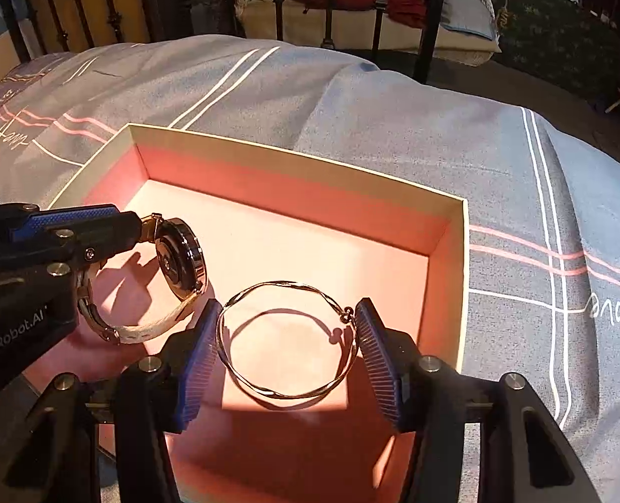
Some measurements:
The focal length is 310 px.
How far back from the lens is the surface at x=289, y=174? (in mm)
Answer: It's 152 mm away.
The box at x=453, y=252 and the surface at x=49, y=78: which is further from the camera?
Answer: That would be the surface at x=49, y=78.
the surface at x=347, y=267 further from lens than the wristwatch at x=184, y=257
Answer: Yes.
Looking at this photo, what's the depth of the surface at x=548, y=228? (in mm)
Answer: About 180 mm from the camera.
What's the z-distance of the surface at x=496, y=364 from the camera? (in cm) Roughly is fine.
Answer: Roughly 13 cm from the viewpoint.
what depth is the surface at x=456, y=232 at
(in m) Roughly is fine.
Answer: Close to 0.13 m.
